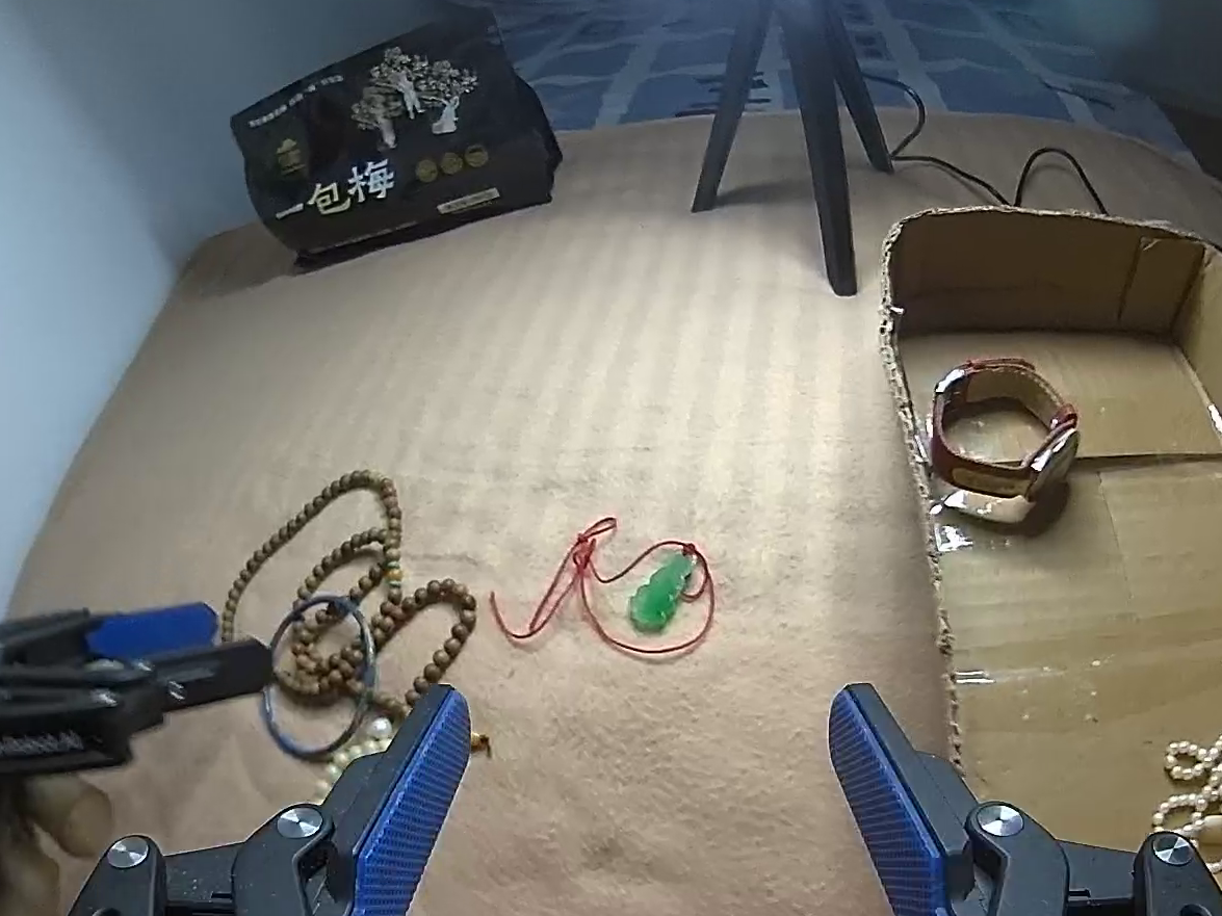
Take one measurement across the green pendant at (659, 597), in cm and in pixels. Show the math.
Real span ~ 3.4 cm
Edge pixels: (635, 629), (692, 556)
Span in pixels = sqrt((692 - 635)**2 + (629 - 556)**2) = 93 px
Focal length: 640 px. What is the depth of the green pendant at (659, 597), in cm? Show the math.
Depth = focal length * real span / span in pixels = 640 * 3.4 / 93 = 23.4 cm
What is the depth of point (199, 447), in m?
0.36
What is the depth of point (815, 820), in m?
0.18
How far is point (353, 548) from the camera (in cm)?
27.5
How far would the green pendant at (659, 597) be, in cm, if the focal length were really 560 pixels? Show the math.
Depth = focal length * real span / span in pixels = 560 * 3.4 / 93 = 20.5 cm
